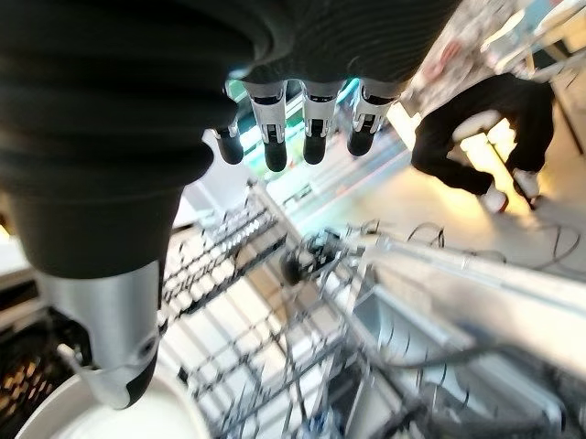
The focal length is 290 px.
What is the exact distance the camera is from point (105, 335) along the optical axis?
3.95 inches

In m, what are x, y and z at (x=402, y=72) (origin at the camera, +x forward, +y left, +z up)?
(0.085, -0.036, 0.048)

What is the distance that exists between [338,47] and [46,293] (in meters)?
0.108

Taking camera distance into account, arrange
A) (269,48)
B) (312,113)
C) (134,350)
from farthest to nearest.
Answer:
(312,113), (134,350), (269,48)

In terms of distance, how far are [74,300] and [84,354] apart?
29 mm

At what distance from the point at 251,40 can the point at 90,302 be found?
0.086 m

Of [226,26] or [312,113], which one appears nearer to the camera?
[226,26]

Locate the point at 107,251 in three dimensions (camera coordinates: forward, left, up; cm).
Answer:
(8.0, 4.7, -0.5)

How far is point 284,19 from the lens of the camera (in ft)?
0.198

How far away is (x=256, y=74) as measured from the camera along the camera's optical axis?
0.292 ft

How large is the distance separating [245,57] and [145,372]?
0.124 m

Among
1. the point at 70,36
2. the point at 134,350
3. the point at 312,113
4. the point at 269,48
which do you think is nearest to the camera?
the point at 70,36

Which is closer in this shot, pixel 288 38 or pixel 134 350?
pixel 288 38

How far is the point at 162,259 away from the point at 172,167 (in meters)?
0.037

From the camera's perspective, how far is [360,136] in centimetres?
15.9

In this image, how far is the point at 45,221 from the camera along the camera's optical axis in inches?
2.73

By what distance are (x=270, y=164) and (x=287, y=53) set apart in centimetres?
13.0

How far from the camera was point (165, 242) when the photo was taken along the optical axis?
91mm

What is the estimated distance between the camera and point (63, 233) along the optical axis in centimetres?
7.2

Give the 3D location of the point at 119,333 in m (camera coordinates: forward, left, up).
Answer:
(0.102, 0.056, -0.035)

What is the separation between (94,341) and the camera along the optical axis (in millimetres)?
101

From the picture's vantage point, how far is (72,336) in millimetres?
98

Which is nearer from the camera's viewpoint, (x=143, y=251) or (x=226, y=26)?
(x=226, y=26)
